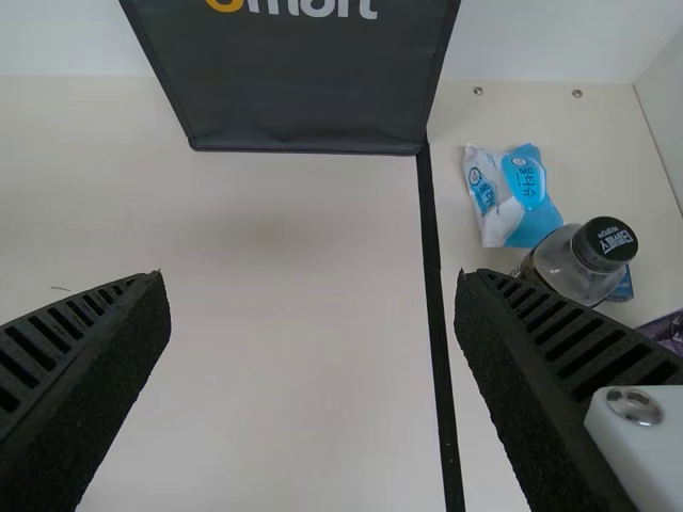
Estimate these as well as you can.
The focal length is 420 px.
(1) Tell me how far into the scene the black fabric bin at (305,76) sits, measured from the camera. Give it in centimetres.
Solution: Approximately 43.6 cm
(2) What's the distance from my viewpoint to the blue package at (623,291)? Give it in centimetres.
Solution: Approximately 45.6 cm
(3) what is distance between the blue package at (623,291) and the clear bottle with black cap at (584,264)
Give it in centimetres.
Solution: Approximately 19.1 cm
